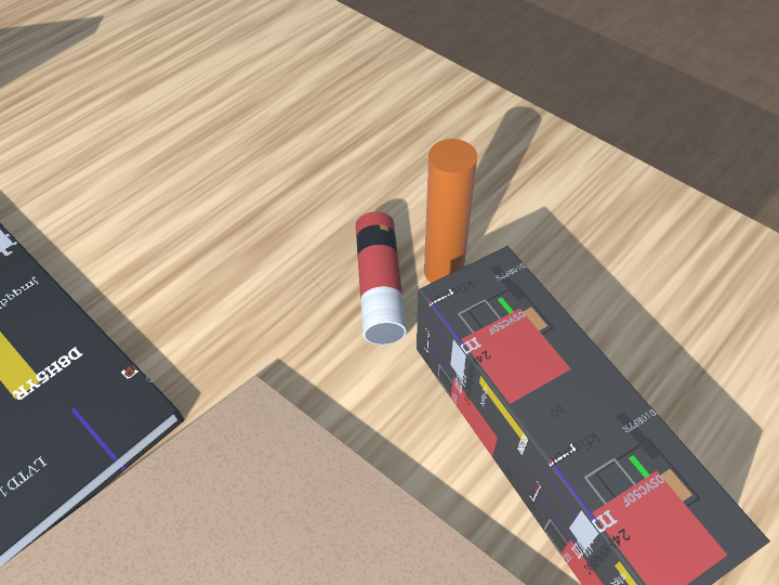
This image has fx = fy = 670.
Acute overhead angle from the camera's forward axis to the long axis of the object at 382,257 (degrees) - 3°
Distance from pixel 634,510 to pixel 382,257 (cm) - 16.6 centimetres
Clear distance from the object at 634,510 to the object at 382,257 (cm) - 0.6 centimetres
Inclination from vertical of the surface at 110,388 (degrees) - 90°
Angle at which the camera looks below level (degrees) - 55°
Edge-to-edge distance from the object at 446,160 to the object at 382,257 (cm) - 1.4 centimetres
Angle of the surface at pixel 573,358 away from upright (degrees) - 90°
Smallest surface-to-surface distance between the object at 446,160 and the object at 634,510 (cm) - 2.3 centimetres
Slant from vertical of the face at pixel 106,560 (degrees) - 75°
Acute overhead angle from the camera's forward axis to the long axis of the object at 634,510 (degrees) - 29°
